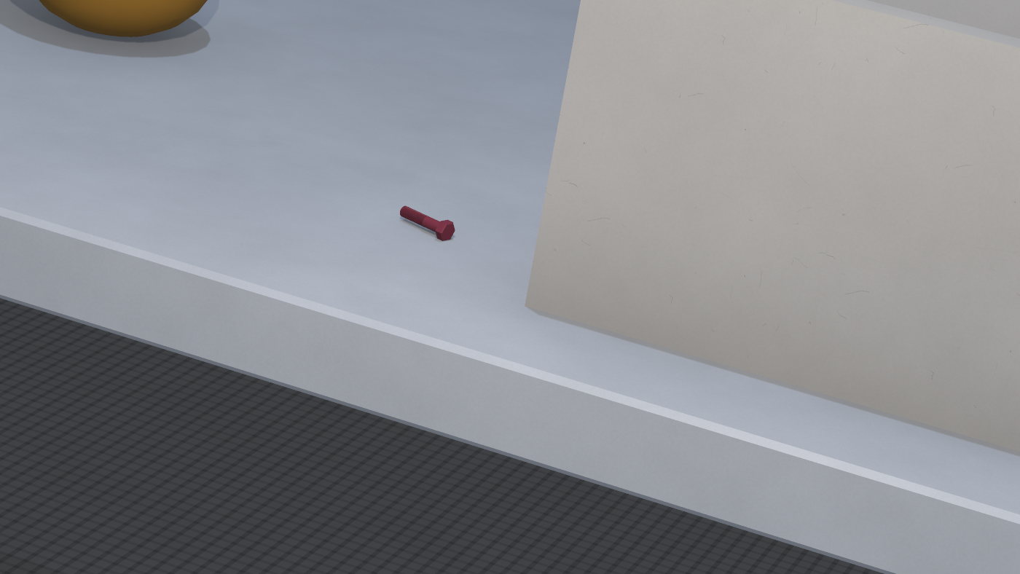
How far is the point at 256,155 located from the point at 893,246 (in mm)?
254

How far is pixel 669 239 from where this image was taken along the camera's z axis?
0.927 m

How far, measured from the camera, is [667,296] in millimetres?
933

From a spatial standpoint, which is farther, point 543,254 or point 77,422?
point 77,422

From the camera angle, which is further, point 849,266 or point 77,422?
point 77,422

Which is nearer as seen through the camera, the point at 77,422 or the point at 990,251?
the point at 990,251

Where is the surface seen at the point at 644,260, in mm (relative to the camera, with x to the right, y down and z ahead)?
(42, -8, 932)

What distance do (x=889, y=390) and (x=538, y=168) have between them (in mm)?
219

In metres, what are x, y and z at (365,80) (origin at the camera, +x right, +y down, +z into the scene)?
(-0.056, -0.080, 1.162)

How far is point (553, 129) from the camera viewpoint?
1143mm

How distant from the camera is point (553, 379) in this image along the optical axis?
0.898 m

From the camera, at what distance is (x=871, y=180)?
2.950ft

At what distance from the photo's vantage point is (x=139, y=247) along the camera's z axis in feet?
3.089

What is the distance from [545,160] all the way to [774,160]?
0.674 ft

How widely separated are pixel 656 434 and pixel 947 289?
0.098 meters

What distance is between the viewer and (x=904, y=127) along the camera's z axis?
89.1 cm

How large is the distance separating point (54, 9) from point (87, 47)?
0.020 meters

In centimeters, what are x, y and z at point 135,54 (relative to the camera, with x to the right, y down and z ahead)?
(-14.2, -8.8, 114.2)

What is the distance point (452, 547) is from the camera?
7.875 ft

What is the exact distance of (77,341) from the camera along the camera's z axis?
267.7 cm

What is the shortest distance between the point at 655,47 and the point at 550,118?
24.5cm
